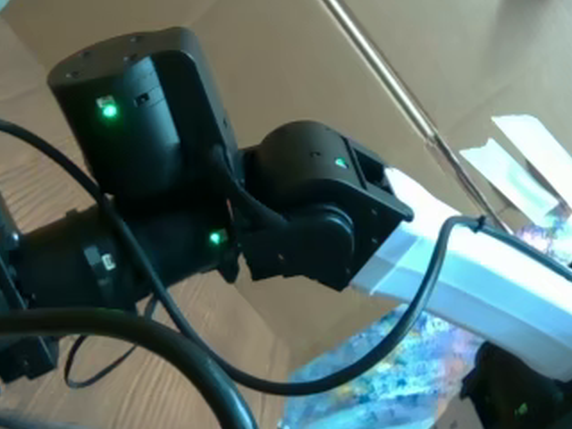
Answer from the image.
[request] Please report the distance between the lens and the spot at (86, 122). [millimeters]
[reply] approx. 256 mm
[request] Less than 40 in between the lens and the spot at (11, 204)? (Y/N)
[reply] Y
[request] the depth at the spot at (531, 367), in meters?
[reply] approx. 0.386 m
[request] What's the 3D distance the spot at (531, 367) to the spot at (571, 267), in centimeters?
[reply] approx. 7.9 cm
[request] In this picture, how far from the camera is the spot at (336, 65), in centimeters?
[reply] approx. 93.3 cm
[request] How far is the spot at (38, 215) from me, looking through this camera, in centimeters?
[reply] approx. 70.4 cm
